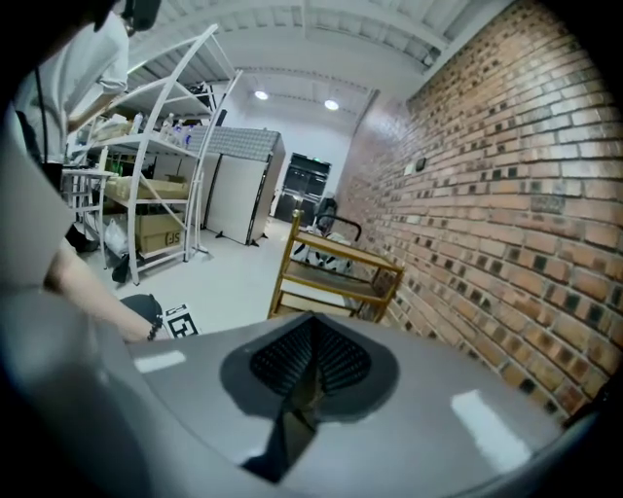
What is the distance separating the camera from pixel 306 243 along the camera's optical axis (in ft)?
2.309

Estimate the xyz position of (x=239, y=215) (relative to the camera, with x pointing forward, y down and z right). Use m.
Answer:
(2.070, -0.437, -1.108)

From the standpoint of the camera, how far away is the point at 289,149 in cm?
472.9

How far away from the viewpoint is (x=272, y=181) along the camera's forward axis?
226.6 cm

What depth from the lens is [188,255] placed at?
1.238m

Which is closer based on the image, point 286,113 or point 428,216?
point 428,216

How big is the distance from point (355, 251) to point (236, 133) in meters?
2.439

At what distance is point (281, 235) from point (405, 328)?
10.321ft

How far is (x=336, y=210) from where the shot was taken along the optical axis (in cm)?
396.4

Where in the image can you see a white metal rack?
(146, 164)

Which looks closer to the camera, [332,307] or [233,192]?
[332,307]

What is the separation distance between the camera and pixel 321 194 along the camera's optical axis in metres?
5.035

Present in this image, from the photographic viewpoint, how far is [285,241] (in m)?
3.119

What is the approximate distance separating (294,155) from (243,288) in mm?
5085

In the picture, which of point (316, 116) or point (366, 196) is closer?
point (366, 196)

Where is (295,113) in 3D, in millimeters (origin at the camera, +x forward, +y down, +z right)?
(4321, -4799, -657)

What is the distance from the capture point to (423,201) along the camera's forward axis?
766 millimetres

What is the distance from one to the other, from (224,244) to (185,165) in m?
1.656
